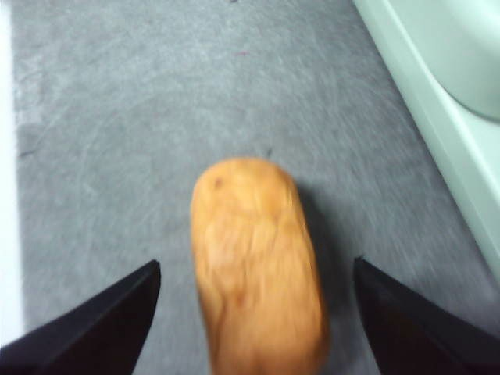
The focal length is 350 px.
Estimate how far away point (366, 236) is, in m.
0.17
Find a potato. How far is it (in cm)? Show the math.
Location: (258, 266)
Edge pixels: (196, 279), (315, 259)
Apparent span = sqrt((315 - 196)^2 + (279 - 259)^2) = 121 px
Actual span: about 4.4 cm
Depth = focal length * actual span / apparent span = 350 * 4.4 / 121 = 12.7 cm
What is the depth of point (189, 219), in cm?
18.3
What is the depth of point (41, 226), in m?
0.19
